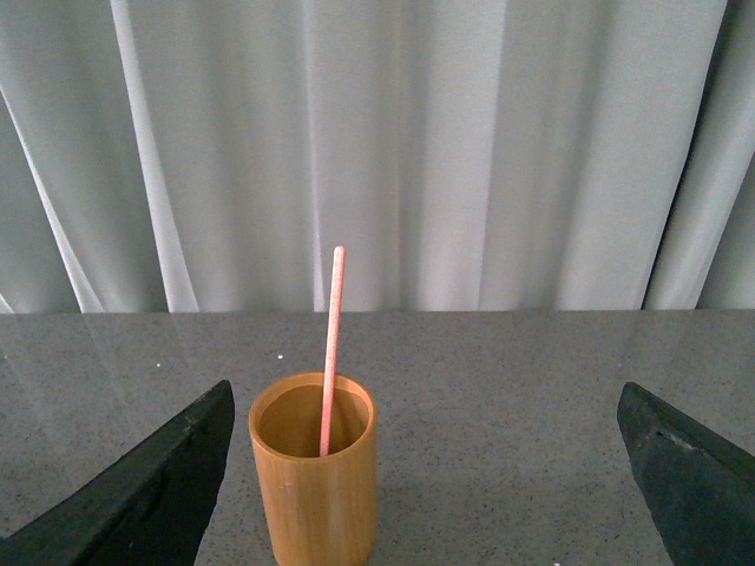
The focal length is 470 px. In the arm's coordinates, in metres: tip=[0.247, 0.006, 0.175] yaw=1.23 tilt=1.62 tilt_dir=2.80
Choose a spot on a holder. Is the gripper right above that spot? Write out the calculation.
Holder: pixel (313, 508)
Where the gripper would land: below the image
Error right in the image ≈ -0.053 m
Error up in the image ≈ 0.117 m
Image right, in the arm's axes = (cos(yaw), sin(yaw)) = (cos(1.23), sin(1.23)) = (0.334, 0.942)
Image up, in the arm's axes = (-sin(yaw), cos(yaw)) = (-0.942, 0.334)
Move = error right × image right + error up × image up = -0.053 × (0.334, 0.942) + 0.117 × (-0.942, 0.334) = (-0.128, -0.011) m
Goal = tip + move = (0.247, 0.006) + (-0.128, -0.011) = (0.119, -0.005) m
Length of the move = √((-0.128)² + (-0.011)²) = 0.128 m
Lined up (within 0.02 m)? 0.128 ≥ 0.02, so no
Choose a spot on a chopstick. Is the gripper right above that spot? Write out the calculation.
Chopstick: pixel (333, 342)
Where the gripper would land: below the image
Error right in the image ≈ -0.043 m
Error up in the image ≈ 0.195 m
Image right, in the arm's axes = (cos(yaw), sin(yaw)) = (cos(1.23), sin(1.23)) = (0.334, 0.942)
Image up, in the arm's axes = (-sin(yaw), cos(yaw)) = (-0.942, 0.334)
Move = error right × image right + error up × image up = -0.043 × (0.334, 0.942) + 0.195 × (-0.942, 0.334) = (-0.198, 0.025) m
Goal = tip + move = (0.247, 0.006) + (-0.198, 0.025) = (0.049, 0.031) m
Length of the move = √((-0.198)² + 0.025²) = 0.200 m
Lined up (within 0.02 m)? 0.200 ≥ 0.02, so no
